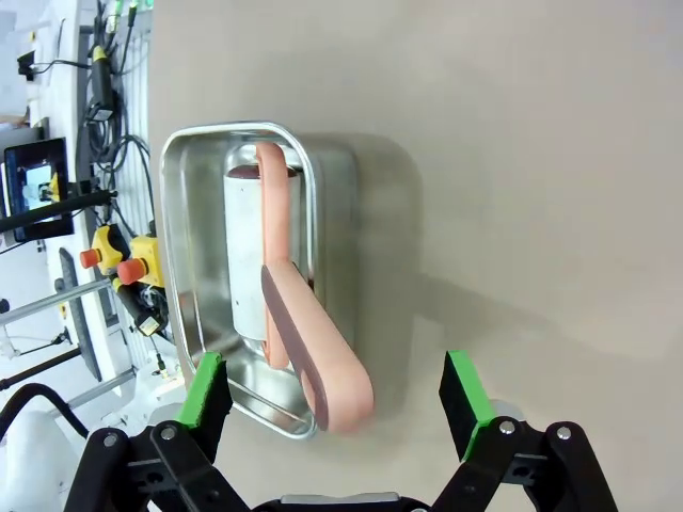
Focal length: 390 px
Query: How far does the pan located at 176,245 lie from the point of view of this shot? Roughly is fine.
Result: 10 in
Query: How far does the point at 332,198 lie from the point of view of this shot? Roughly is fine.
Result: 7 in
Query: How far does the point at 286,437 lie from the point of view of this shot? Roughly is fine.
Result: 13 in
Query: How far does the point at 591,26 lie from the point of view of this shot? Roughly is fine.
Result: 5 in
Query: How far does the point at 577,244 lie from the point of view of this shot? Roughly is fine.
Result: 6 in
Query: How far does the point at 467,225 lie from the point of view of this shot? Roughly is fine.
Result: 7 in
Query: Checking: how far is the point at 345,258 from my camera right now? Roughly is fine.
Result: 8 in
